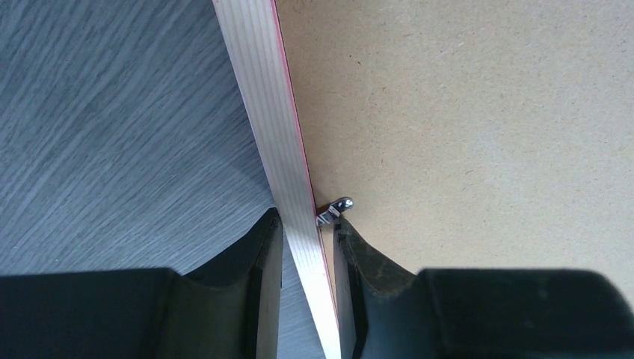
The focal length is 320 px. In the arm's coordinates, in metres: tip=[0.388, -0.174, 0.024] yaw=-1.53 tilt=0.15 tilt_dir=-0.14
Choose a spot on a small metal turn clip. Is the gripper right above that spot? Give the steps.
Small metal turn clip: pixel (344, 203)
Going straight down, the gripper lands at: (310, 219)
Offset right in the image ≈ 0.015 m
Offset up in the image ≈ 0.007 m
Image right, in the arm's axes = (cos(yaw), sin(yaw)) = (cos(-1.53), sin(-1.53)) = (0.041, -0.999)
Image up, in the arm's axes = (-sin(yaw), cos(yaw)) = (0.999, 0.041)
Move = offset right × image right + offset up × image up = 0.015 × (0.041, -0.999) + 0.007 × (0.999, 0.041) = (0.008, -0.015) m
Goal = tip + move = (0.388, -0.174) + (0.008, -0.015) = (0.396, -0.189) m
Distance to move = √(0.008² + (-0.015)²) = 0.017 m
Lined up (within 0.02 m)? 0.017 < 0.02, so yes
